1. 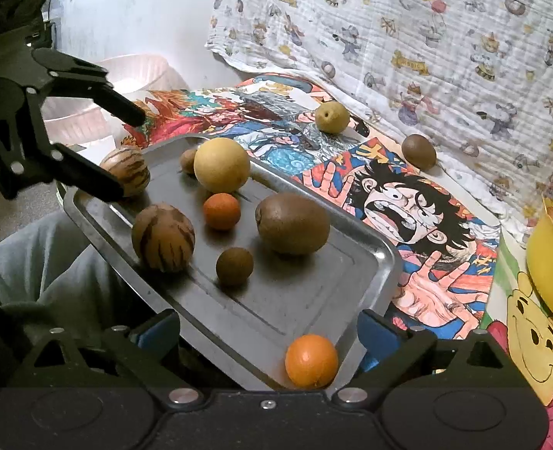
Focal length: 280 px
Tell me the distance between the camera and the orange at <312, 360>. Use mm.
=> Roughly 158 mm
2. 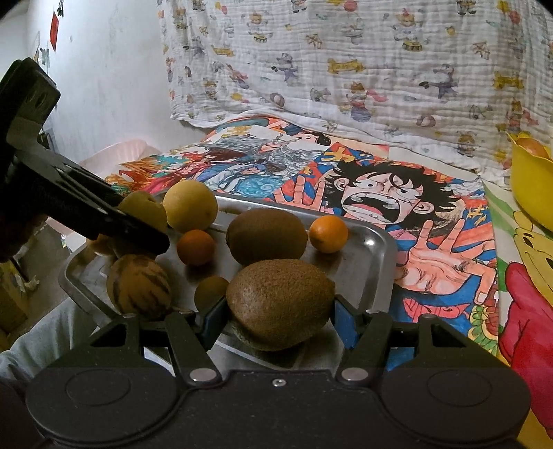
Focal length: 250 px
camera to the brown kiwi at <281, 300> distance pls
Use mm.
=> Roughly 122 mm
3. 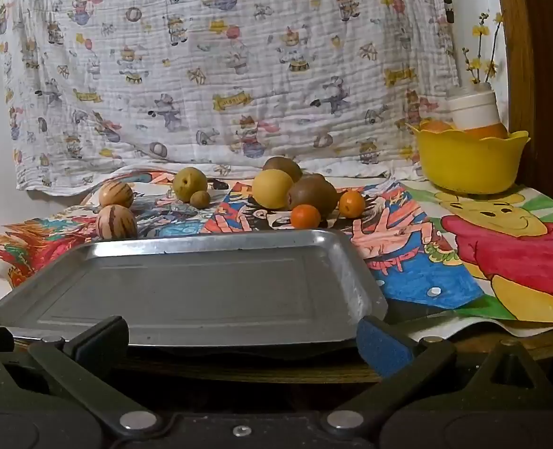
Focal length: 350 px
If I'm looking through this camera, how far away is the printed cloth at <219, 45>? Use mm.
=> Roughly 578 mm
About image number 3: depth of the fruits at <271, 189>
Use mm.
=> Roughly 469 mm
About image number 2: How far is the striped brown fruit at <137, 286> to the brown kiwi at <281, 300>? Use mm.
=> Roughly 102 mm
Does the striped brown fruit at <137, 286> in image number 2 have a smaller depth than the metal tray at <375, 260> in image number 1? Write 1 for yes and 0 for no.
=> 1
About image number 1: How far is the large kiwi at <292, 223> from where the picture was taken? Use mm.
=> Roughly 229 mm
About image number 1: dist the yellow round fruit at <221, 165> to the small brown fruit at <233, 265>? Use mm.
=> Roughly 106 mm
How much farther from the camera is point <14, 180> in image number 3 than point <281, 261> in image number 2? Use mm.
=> 593 mm
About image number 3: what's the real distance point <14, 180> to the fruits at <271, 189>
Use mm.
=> Roughly 729 mm
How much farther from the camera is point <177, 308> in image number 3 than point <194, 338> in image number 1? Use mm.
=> 97 mm
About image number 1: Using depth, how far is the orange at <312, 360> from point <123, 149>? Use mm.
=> Roughly 243 mm
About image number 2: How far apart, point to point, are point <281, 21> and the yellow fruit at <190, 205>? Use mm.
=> Roughly 455 mm
